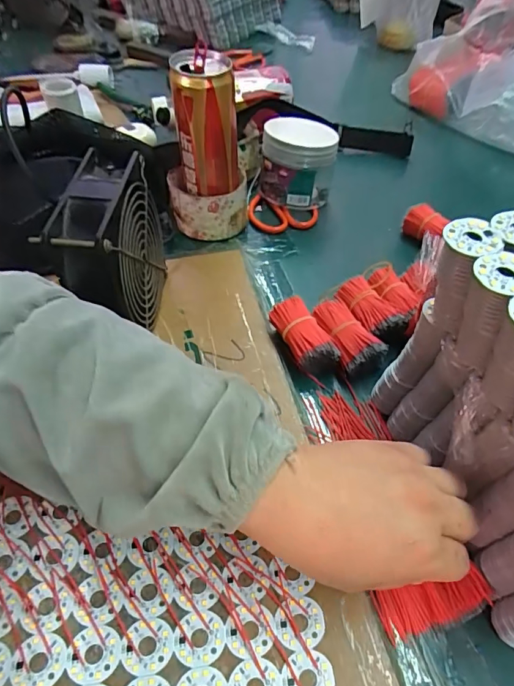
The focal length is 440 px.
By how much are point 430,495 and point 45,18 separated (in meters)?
1.055

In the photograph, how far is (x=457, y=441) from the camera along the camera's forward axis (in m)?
0.246

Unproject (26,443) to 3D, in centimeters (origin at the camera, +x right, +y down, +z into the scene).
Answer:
(-12.1, 5.6, 23.6)

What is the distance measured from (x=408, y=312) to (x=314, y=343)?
0.095m

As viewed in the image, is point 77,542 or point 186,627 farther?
point 77,542

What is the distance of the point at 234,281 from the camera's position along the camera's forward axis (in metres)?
0.462

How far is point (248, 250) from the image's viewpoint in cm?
50.8

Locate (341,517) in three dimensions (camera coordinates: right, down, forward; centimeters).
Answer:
(4.2, 8.6, 19.8)

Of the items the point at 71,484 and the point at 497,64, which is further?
the point at 497,64

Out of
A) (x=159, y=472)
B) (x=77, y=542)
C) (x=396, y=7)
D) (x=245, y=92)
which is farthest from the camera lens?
(x=396, y=7)

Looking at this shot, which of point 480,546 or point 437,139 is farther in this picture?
point 437,139

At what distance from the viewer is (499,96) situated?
0.655 m

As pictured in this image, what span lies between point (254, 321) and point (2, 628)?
0.980ft

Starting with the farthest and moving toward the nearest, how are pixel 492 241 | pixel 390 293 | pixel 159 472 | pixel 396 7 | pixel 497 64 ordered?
pixel 396 7 → pixel 497 64 → pixel 390 293 → pixel 492 241 → pixel 159 472

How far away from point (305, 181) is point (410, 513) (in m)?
0.404

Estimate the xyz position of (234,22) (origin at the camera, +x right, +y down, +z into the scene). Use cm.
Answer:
(-3.1, -54.1, 88.3)

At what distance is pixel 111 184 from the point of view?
0.357 m

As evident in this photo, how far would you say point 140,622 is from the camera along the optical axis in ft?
0.809

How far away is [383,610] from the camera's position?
24.6 cm

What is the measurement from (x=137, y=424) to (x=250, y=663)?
15.7 centimetres

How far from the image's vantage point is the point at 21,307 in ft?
0.795

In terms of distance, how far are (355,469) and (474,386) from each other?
3.59 inches

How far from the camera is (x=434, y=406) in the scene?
11.89 inches
